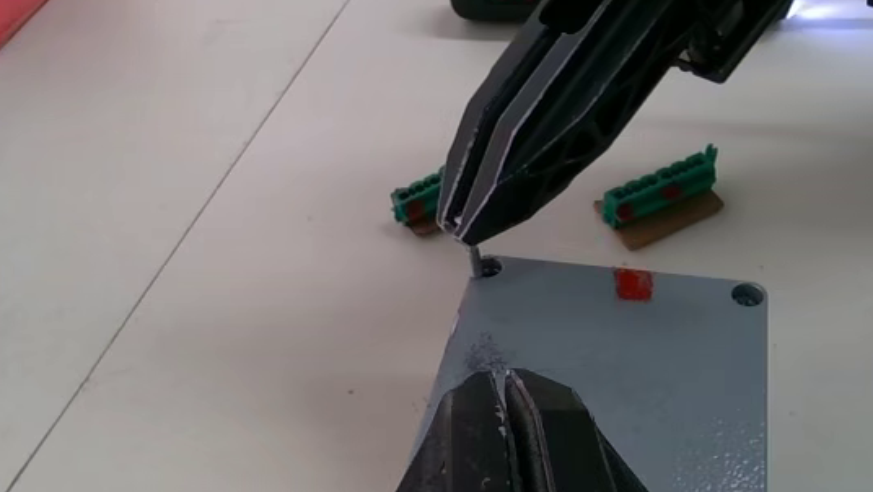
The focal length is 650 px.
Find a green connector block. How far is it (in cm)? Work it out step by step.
Location: (689, 176)
Edge pixels: (603, 216), (714, 165)
Size in the image = √((714 - 603)² + (216 - 165)²) = 122 px
Actual size ≈ 4.8 cm
Distance = focal length · actual size / size in the image = 650 · 4.8 / 122 = 25.6 cm
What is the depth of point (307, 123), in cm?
33.1
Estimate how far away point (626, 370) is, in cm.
15.3
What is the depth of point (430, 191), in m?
0.263
